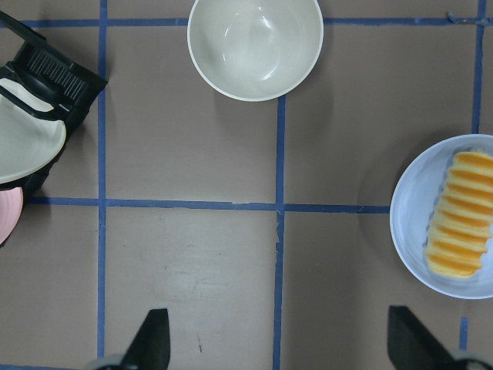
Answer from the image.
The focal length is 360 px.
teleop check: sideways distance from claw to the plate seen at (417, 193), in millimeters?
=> 200 mm right, more or less.
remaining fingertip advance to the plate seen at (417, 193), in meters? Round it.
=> About 0.30 m.
